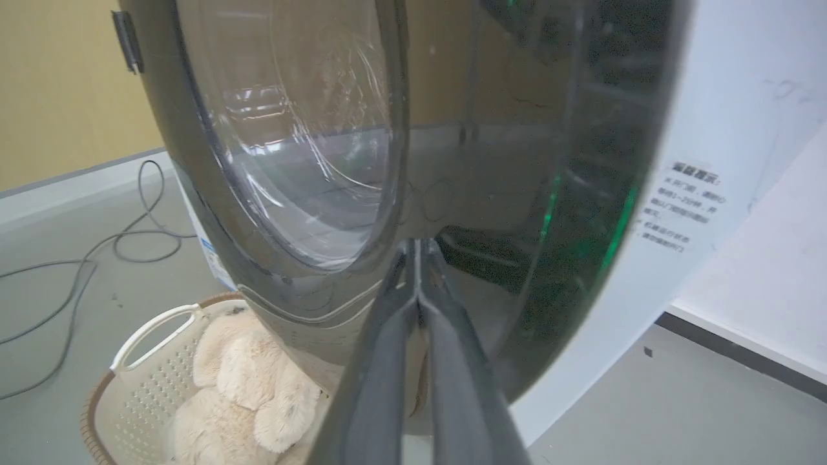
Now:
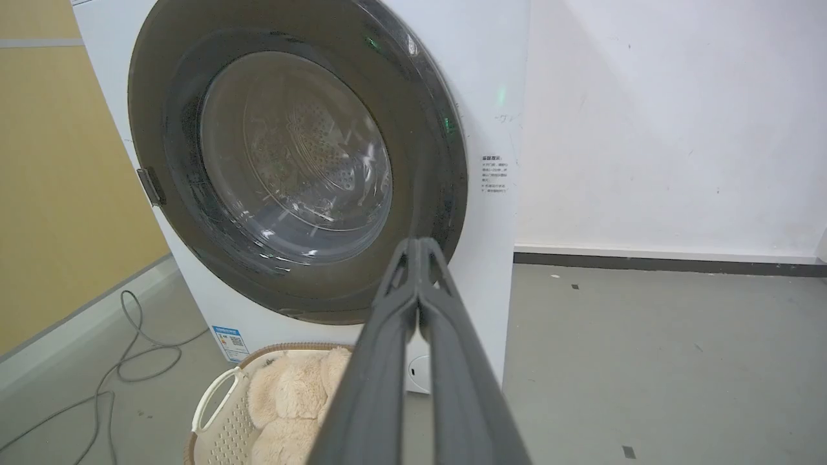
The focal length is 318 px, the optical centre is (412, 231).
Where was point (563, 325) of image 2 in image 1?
[612, 399]
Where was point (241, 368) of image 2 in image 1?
[202, 307]
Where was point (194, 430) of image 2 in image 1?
[113, 367]
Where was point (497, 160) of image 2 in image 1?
[707, 183]
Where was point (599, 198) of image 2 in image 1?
[742, 259]
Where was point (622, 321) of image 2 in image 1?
[692, 428]
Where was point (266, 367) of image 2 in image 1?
[231, 315]
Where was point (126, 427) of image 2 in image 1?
[95, 307]
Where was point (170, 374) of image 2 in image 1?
[159, 266]
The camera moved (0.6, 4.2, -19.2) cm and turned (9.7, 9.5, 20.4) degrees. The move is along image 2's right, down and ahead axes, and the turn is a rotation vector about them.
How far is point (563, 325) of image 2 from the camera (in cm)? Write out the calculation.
Match in image 1: (612, 399)
Lens distortion: small
With the camera's turn undone = (612, 399) rotated by (-9.7, -9.5, -20.4) degrees = (611, 378)
Disparity in y = 378 - 325 = 53 px
Pixels from centre = 378 - 231 = 147 px
Depth = (focal length × move down - pixels from centre × move ahead) / disparity = (318 × 4.2 - 147 × (-19.2)) / 53 = (1335.6 - (-2822.4)) / 53 = 4158 / 53 = 78.5 cm
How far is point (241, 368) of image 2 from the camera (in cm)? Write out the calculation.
Match in image 1: (202, 307)
Lens distortion: small
With the camera's turn undone = (202, 307) rotated by (-9.7, -9.5, -20.4) degrees = (156, 478)
Disparity in y = 478 - 368 = 110 px
Pixels from centre = 478 - 231 = 247 px
Depth = (focal length × move down - pixels from centre × move ahead) / disparity = (318 × 4.2 - 247 × (-19.2)) / 110 = (1335.6 - (-4742.4)) / 110 = 6078 / 110 = 55.3 cm
